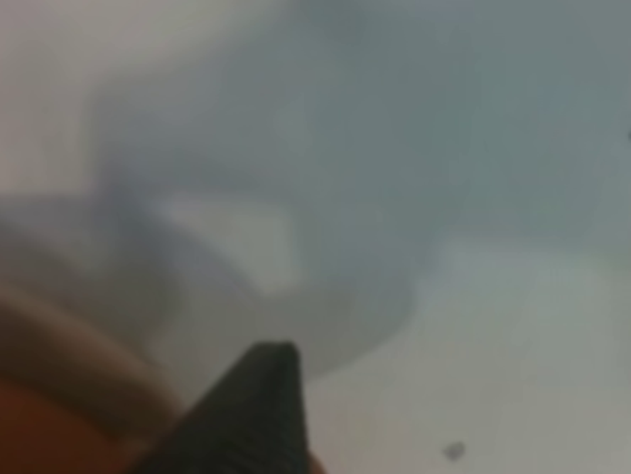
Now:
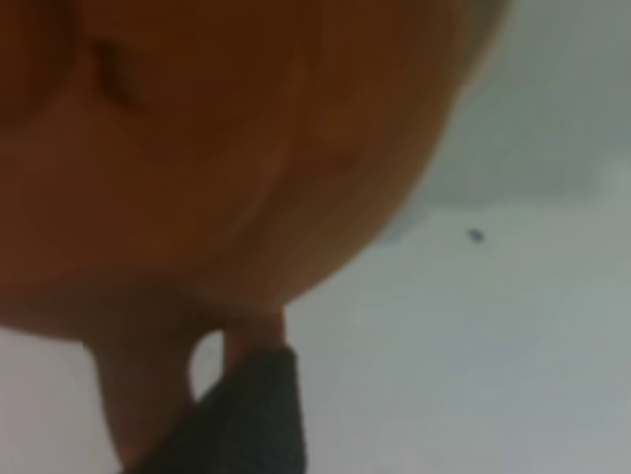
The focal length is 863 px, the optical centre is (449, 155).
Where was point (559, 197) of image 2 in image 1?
out of view
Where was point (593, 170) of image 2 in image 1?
out of view
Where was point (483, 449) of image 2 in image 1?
out of view
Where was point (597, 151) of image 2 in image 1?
out of view
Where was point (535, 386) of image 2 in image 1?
out of view
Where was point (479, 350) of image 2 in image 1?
out of view
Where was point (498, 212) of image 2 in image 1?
out of view
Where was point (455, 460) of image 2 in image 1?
out of view
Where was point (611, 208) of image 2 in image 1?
out of view
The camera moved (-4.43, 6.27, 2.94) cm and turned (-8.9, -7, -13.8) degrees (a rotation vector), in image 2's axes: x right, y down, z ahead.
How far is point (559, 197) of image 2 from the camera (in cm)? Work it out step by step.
Match in image 1: out of view, so can't triangulate
Depth ≈ 17.0 cm
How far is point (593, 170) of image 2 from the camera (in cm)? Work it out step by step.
Match in image 1: out of view, so can't triangulate
Depth ≈ 16.7 cm
